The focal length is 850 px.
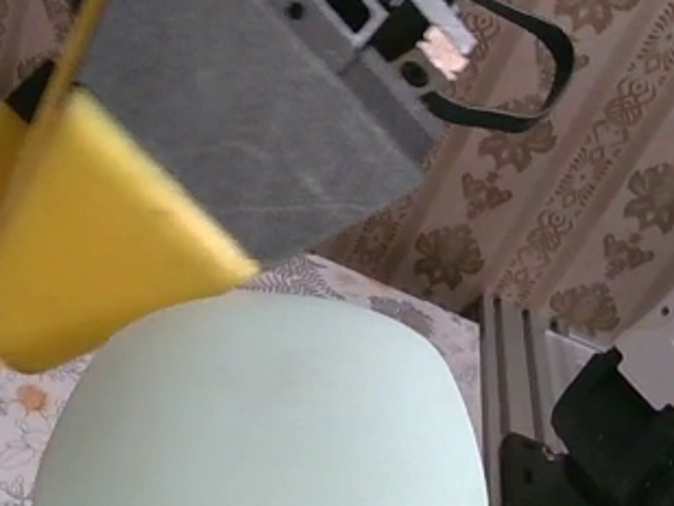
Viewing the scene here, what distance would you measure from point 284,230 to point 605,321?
77.4 centimetres

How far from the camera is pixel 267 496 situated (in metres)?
0.067

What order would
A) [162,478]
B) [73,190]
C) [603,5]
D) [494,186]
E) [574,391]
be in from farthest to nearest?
[494,186] → [603,5] → [574,391] → [73,190] → [162,478]

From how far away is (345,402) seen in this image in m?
0.078

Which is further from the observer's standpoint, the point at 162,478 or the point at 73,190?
the point at 73,190

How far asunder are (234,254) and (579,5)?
66.9 centimetres

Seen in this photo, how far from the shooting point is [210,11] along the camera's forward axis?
0.117 meters

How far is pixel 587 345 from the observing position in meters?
0.836

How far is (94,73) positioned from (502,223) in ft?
2.391

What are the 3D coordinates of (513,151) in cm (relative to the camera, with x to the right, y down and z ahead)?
(15.4, -9.0, 77.9)

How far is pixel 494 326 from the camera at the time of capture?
79.9cm

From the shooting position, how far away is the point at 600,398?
511 mm

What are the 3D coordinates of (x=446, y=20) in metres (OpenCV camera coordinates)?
(0.019, -0.042, 0.156)

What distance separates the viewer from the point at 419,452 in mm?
74

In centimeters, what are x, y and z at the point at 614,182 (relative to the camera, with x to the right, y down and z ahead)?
(24.1, -6.2, 78.1)

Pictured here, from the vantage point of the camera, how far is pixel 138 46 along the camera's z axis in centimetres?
11.1

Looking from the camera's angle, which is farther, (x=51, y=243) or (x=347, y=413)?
(x=51, y=243)

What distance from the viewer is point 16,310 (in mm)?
113

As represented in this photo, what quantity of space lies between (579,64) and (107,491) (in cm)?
72.9

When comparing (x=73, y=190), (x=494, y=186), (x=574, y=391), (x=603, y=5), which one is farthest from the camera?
(x=494, y=186)

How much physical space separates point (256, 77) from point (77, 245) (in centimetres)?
3.5

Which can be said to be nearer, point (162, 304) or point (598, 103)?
point (162, 304)

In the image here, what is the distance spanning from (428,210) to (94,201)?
28.29 inches
